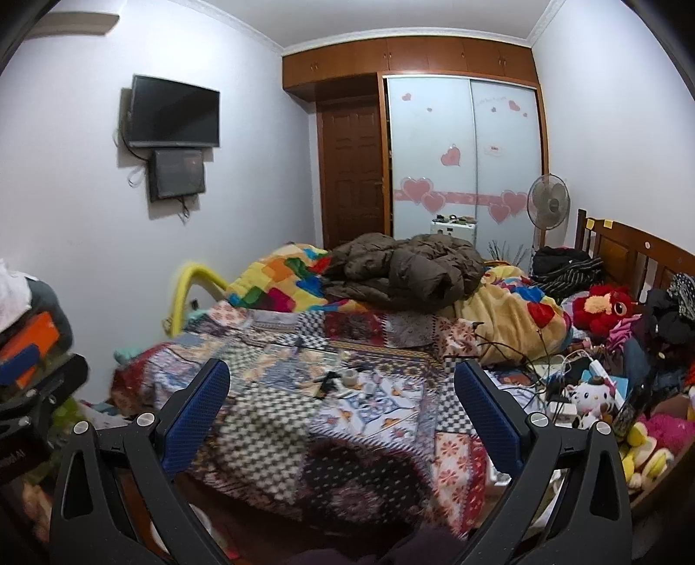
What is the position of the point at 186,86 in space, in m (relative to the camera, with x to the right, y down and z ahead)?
(-0.929, -1.222, 1.084)

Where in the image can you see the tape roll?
(349, 377)

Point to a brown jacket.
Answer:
(403, 270)

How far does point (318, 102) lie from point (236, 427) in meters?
3.40

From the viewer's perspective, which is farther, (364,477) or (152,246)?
(152,246)

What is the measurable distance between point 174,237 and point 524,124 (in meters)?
2.97

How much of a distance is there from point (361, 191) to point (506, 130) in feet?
5.87

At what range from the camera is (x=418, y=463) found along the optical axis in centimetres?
39.1

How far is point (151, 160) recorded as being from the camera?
108.0 centimetres

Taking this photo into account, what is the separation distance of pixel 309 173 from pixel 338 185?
1.274 feet

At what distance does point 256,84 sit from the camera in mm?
1812

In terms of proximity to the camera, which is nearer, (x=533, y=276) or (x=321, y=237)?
(x=533, y=276)

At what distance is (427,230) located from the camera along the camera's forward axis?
2330mm

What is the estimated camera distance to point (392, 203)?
2349mm

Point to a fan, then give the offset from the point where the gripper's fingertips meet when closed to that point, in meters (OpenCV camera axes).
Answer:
(548,201), offset (1.523, -0.659, 1.306)

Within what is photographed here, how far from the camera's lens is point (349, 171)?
116.52 inches

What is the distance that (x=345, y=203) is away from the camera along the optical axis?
313.0 centimetres

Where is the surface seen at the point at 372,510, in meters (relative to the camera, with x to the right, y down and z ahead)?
(0.064, 0.420, 0.373)

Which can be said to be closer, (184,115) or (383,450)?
(383,450)

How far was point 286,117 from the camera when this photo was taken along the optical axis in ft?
7.74
